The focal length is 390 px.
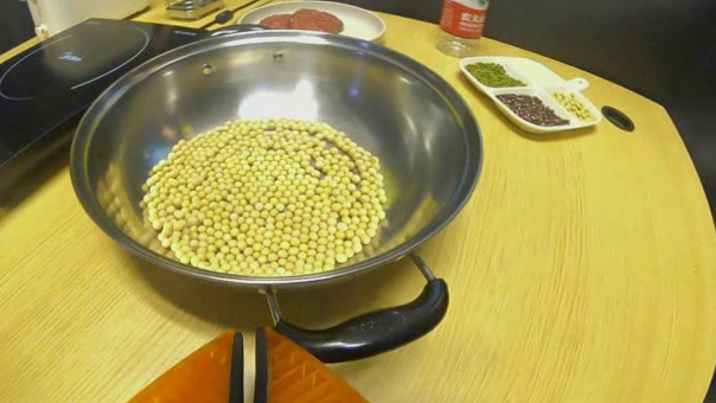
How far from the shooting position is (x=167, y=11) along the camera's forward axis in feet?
1.647

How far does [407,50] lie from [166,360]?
0.501m

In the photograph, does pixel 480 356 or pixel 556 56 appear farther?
pixel 556 56

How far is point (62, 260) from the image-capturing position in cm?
20.1

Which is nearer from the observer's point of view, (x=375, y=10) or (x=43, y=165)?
(x=43, y=165)

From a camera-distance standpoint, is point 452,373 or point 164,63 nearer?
point 452,373

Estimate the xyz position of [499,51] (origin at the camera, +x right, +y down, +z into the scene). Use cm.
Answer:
(23.9, -25.3, 53.1)

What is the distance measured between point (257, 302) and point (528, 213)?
0.223m

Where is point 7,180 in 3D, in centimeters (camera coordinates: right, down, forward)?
(-26.7, -1.4, 20.2)

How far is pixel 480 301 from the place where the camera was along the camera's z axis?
235mm

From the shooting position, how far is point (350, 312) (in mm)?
218

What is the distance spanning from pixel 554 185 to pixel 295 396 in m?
0.313

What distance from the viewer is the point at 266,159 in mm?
285

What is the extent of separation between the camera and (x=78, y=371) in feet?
0.507

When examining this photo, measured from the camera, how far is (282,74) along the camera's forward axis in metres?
0.312

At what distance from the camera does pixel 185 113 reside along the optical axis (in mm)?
284

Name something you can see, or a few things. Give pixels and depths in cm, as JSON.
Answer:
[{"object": "plate", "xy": [365, 27], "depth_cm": 51.7}, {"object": "light wooden table", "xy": [553, 254], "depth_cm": 26.9}, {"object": "steel pot", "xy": [276, 153], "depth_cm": 29.0}, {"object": "black induction cooktop", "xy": [31, 94], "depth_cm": 25.6}]

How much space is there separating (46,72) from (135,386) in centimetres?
37.3
